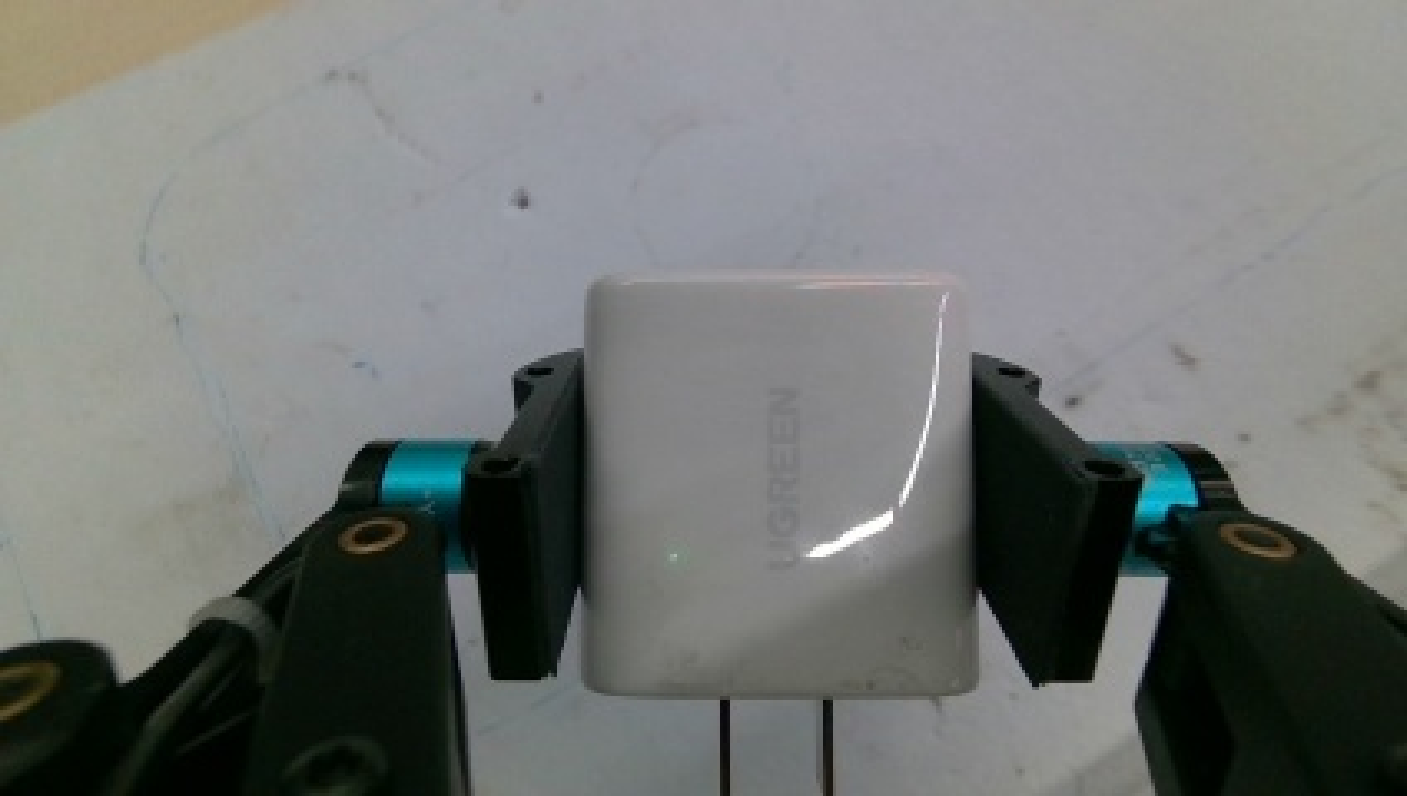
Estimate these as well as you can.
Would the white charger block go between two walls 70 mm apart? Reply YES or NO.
YES

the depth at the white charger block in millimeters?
93 mm

